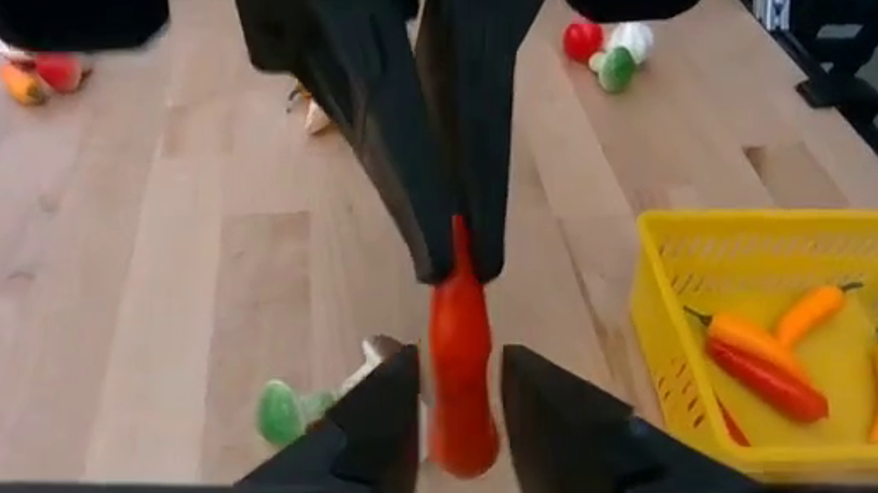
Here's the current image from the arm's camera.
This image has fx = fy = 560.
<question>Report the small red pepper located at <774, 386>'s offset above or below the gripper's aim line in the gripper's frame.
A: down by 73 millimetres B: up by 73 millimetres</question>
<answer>A</answer>
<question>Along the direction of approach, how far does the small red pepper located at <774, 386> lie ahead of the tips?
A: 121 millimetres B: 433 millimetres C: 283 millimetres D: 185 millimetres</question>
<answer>A</answer>
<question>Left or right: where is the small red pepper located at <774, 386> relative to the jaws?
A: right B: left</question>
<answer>A</answer>
